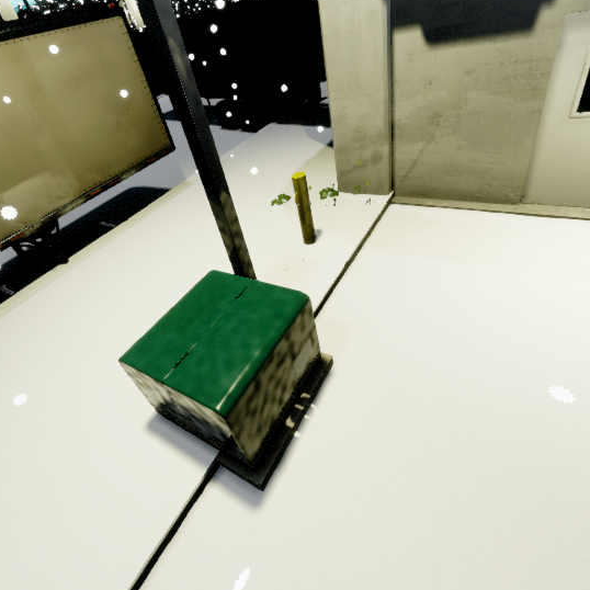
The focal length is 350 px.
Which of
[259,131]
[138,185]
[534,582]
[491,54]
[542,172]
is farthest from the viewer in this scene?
[259,131]

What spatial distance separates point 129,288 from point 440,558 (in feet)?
16.9

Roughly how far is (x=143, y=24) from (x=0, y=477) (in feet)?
196

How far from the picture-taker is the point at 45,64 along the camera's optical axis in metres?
5.34

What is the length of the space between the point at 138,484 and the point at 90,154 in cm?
591

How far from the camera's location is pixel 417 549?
2783 millimetres

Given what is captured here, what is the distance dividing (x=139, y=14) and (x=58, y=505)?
60381 mm

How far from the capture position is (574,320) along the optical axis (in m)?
4.02

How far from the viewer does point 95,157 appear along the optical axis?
21.1 ft

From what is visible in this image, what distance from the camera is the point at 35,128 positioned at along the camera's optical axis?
5.45m

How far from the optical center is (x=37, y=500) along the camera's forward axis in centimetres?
333

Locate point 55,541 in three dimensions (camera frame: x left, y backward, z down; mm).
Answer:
(2073, -3048, 2107)

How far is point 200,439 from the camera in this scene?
3.52 m

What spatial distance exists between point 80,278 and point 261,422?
4.97 meters

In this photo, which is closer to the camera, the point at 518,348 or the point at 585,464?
the point at 585,464

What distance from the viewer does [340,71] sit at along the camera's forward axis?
535 cm

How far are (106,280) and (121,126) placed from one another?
10.6 feet

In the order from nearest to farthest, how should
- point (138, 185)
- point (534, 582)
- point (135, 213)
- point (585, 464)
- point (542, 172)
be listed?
1. point (534, 582)
2. point (585, 464)
3. point (542, 172)
4. point (135, 213)
5. point (138, 185)

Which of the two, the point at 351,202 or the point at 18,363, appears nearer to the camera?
the point at 18,363

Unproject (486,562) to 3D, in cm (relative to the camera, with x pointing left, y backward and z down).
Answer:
(-133, -269, 186)

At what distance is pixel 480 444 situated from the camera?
3251 mm

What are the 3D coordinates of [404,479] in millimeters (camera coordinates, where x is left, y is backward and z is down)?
(-908, -3133, 1541)

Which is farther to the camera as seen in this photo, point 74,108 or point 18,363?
point 74,108
